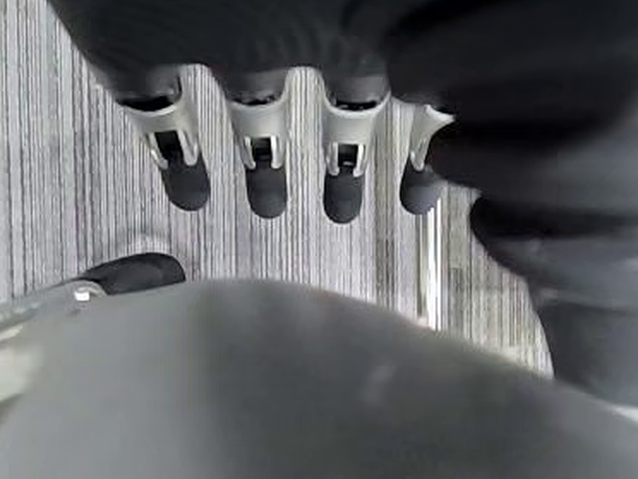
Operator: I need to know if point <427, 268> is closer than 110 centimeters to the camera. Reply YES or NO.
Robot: YES
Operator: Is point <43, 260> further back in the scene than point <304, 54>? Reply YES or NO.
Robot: YES
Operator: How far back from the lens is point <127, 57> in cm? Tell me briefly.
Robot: 10.3 centimeters or so.
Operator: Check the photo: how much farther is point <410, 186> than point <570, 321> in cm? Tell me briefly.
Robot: Roughly 10.2 centimeters farther from the camera.
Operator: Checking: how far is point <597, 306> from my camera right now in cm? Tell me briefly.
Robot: Around 6.8 centimeters.
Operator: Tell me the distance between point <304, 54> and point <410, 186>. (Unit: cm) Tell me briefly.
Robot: Roughly 9.3 centimeters in a straight line.
